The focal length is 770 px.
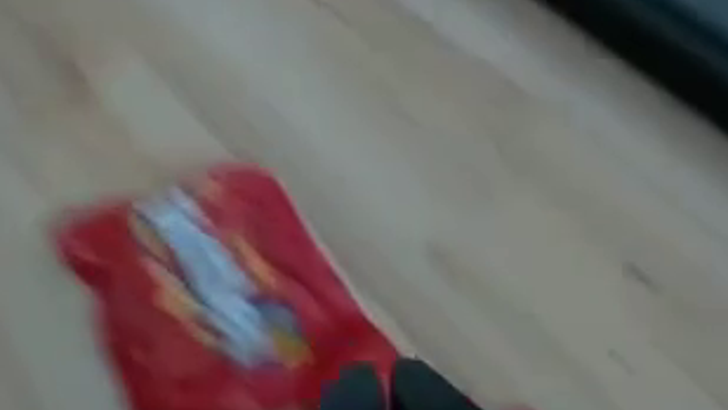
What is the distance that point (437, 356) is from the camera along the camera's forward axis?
205mm

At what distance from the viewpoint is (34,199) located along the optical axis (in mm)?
228

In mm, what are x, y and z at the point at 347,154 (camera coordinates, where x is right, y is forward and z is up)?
(-6, 247, 16)

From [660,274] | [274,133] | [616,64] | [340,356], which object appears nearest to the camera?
[340,356]

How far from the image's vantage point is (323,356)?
0.647 ft

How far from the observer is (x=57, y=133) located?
245 mm

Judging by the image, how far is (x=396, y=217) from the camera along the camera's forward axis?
233 millimetres

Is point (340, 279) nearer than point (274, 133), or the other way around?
point (340, 279)

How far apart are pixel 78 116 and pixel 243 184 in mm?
70

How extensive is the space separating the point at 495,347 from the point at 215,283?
0.253 feet

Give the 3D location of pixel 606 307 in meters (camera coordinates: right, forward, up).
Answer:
(0.066, 0.218, -0.029)

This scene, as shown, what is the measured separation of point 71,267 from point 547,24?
0.19m

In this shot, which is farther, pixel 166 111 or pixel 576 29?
pixel 576 29

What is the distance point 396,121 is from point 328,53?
0.131ft

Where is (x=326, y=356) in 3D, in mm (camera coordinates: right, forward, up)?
(-10, 198, -40)

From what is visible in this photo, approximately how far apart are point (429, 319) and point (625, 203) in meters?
0.07

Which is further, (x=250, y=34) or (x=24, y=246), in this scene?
(x=250, y=34)

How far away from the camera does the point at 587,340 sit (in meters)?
0.21

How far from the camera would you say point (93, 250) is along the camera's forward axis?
8.23 inches

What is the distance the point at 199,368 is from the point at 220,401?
0.40 inches

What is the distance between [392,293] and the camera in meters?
0.22

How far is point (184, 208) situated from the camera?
21.3 centimetres

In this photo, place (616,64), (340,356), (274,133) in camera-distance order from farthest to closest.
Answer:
(616,64), (274,133), (340,356)
